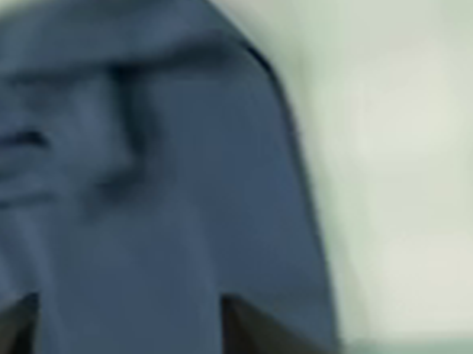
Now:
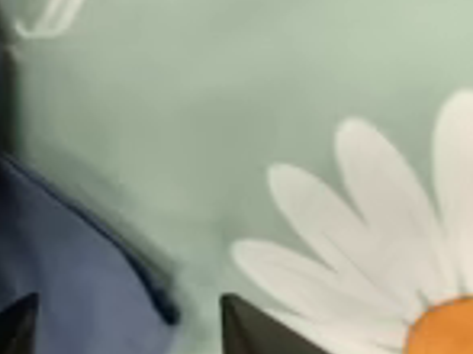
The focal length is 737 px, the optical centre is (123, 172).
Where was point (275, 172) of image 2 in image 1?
out of view
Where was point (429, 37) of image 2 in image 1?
out of view
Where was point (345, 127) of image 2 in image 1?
out of view
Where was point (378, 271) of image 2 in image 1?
out of view
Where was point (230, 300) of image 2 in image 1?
on the gripper
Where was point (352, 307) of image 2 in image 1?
out of view
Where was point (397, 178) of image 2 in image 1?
out of view
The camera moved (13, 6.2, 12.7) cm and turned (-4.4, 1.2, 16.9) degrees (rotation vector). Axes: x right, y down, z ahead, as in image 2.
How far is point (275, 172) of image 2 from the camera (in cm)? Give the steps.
In image 1: out of view, so can't triangulate
Estimated depth ≈ 17.7 cm
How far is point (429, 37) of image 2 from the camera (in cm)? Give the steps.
In image 1: out of view, so can't triangulate
Estimated depth ≈ 14.8 cm
